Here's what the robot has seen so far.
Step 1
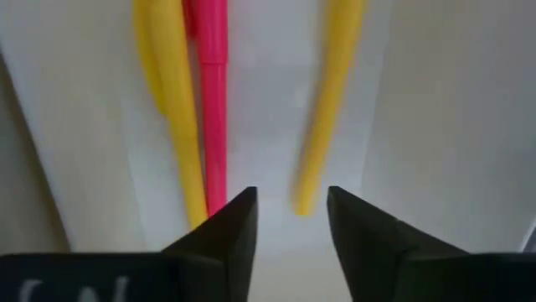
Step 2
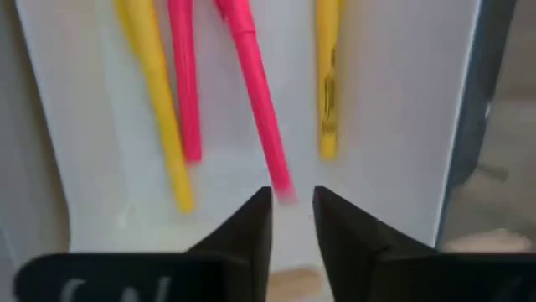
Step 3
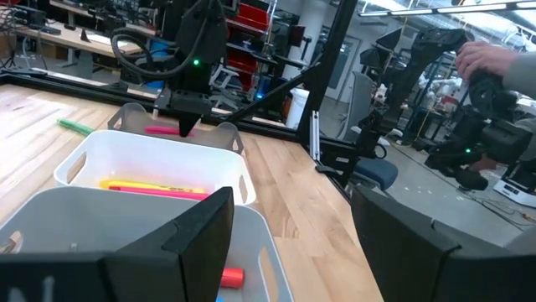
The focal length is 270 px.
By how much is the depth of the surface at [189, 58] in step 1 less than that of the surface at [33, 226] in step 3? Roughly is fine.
11 cm
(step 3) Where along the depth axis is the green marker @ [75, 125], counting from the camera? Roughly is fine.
50 cm
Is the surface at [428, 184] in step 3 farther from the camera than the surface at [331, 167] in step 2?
yes
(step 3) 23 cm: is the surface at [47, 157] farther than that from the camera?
yes
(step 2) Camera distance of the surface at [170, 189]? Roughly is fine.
14 cm
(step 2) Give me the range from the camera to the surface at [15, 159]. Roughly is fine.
12 cm
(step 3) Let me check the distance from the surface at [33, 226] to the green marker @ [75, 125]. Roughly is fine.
35 cm
